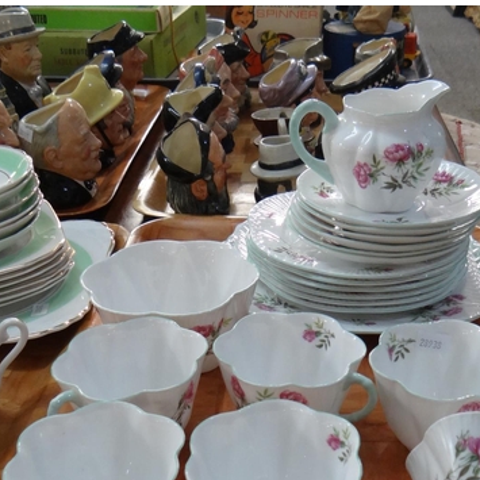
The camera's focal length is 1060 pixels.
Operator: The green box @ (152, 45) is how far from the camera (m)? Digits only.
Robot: 1.37
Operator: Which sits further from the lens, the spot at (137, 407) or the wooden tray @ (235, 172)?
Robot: wooden tray @ (235, 172)
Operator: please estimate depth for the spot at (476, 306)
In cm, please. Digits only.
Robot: 87
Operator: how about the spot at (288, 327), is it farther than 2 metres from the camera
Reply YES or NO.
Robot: NO
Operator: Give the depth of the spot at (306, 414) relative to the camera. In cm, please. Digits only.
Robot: 73
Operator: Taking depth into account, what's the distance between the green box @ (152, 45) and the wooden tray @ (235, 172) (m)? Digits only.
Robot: 0.31
